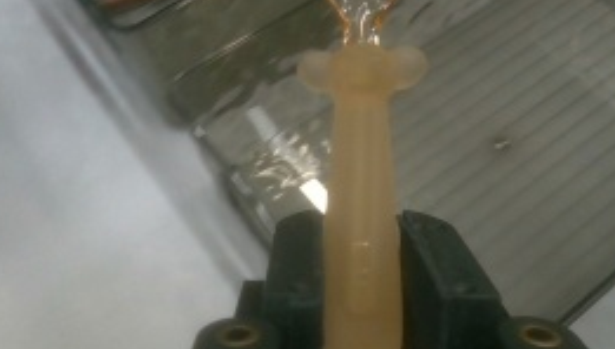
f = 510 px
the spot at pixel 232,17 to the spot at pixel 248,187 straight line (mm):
80
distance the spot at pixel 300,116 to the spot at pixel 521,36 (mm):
135
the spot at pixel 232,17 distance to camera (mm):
237
